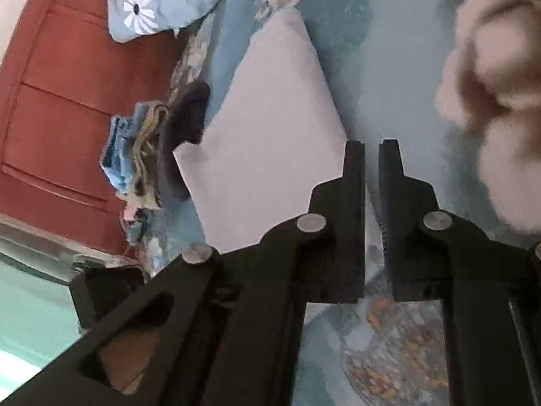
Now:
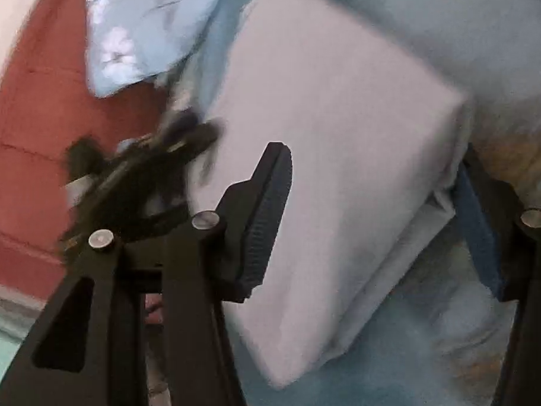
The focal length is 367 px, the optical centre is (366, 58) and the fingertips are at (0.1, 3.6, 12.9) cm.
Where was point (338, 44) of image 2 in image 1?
[312, 150]
